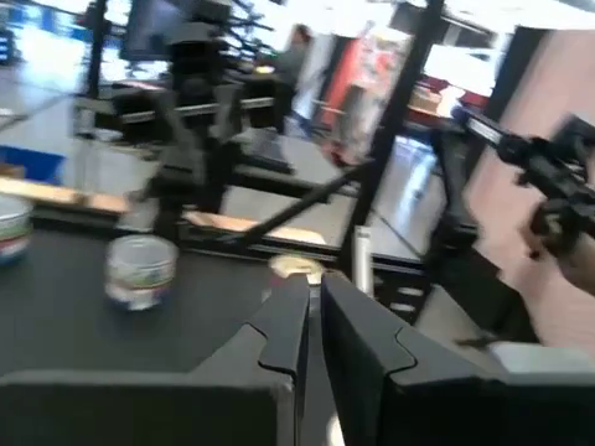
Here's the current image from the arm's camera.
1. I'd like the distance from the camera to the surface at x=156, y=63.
The camera is 111.9 centimetres from the surface at x=156, y=63.
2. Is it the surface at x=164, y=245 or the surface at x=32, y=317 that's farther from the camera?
The more distant is the surface at x=164, y=245.
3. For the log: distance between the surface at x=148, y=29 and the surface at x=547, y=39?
Somewhere around 210.1 centimetres.
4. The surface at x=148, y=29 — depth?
The camera is 102.6 centimetres from the surface at x=148, y=29.
